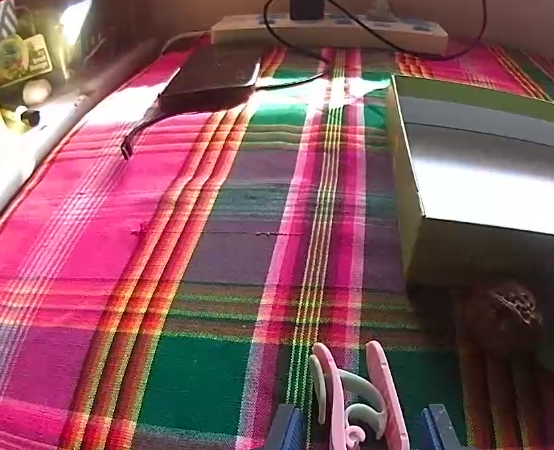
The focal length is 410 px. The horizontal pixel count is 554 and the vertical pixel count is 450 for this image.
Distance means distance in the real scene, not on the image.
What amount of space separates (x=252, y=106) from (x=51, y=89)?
27.4cm

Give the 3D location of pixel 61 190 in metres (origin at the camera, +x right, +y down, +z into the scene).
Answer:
(-0.140, -0.029, 0.238)

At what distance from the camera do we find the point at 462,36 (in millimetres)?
482

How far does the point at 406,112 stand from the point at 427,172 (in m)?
0.060

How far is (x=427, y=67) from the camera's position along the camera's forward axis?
356mm

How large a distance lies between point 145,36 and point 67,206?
40.8cm

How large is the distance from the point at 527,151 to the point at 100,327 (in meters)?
0.269

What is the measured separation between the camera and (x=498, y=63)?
399 millimetres

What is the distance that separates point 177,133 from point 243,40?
204 millimetres

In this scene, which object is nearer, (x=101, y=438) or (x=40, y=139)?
(x=101, y=438)

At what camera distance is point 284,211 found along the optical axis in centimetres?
19.8

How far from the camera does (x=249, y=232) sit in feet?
0.618

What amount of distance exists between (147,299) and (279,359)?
0.063m

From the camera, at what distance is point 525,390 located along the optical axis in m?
0.116

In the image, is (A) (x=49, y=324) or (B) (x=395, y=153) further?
(B) (x=395, y=153)

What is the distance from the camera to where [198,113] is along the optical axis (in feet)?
0.946

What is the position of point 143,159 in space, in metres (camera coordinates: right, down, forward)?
(-0.085, -0.044, 0.249)

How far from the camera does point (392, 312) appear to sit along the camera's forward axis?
5.82 inches

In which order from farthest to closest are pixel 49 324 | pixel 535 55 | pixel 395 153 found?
pixel 535 55
pixel 395 153
pixel 49 324

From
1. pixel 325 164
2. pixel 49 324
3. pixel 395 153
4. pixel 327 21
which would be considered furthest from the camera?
pixel 327 21

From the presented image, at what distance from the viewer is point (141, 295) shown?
6.50 inches

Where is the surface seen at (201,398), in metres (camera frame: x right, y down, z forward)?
(-0.027, 0.057, 0.128)
